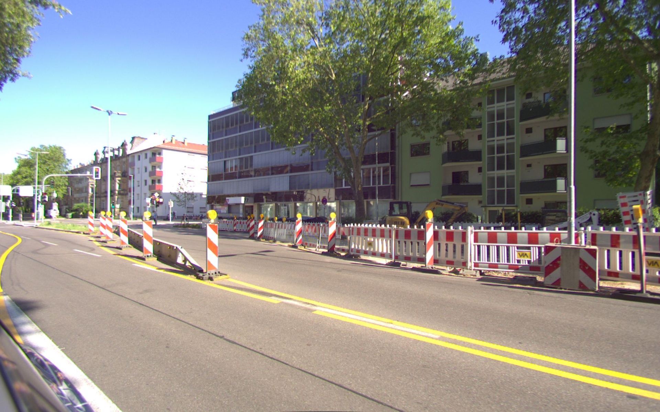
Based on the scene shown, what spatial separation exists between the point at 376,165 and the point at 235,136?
24.9 m

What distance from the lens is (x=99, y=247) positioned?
48.7ft

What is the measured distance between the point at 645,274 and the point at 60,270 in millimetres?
12887

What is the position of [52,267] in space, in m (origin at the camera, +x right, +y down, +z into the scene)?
(-7.63, 1.70, 9.62)

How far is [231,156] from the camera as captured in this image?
5116 cm

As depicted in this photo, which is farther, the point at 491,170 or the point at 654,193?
the point at 491,170

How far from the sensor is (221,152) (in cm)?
5212

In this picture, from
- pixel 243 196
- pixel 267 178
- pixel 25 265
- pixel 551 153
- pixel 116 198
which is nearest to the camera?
pixel 25 265

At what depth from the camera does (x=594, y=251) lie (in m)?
6.01

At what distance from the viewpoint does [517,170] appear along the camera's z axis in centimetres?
2673

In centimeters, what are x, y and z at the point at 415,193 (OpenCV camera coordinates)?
(853, -102, 3221)

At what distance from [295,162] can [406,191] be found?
15.1 metres

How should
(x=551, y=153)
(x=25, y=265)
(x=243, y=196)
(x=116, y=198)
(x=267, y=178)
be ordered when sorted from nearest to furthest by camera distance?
(x=25, y=265) → (x=551, y=153) → (x=267, y=178) → (x=243, y=196) → (x=116, y=198)

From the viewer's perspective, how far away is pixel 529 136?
2722 centimetres

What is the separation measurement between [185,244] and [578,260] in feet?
54.3

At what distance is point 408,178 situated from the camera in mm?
32779

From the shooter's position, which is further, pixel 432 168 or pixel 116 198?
pixel 116 198

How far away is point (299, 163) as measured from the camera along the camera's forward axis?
41532 mm

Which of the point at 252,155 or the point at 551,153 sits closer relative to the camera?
the point at 551,153

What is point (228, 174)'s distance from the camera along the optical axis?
51.6 meters

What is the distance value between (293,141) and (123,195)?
2560 inches

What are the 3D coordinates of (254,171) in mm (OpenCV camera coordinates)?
(-9751, -4460, 47464)

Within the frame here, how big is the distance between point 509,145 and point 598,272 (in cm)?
2552
